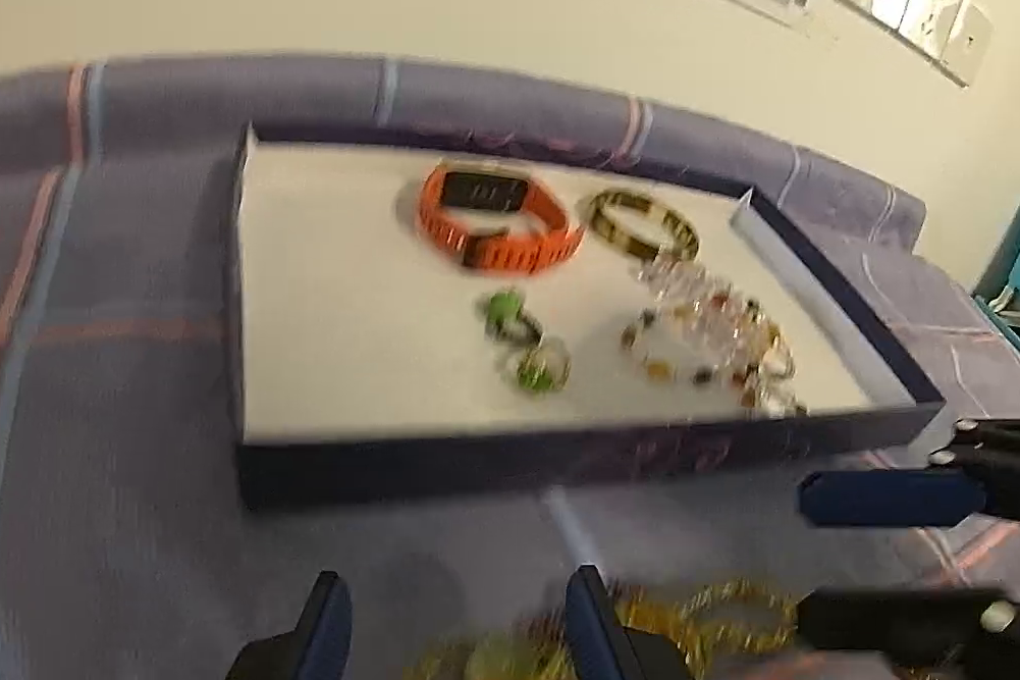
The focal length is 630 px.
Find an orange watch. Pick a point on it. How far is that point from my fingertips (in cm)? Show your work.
Where the fingertips would meet: pixel (455, 591), depth ≈ 13.1 cm
Orange watch: pixel (453, 191), depth ≈ 26.9 cm
Ahead = object depth - fingertip depth = 26.9 - 13.1 = 13.8 cm
Right of the fingertips ≈ -0.1 cm
Down from the fingertips ≈ -14.1 cm
Total distance = √(ahead² + right² + down²) = √(13.8² + (-0.1)² + (-14.1)²) = 19.7 cm
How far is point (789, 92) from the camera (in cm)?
39.5
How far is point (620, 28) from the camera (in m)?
0.333
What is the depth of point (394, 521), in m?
0.165
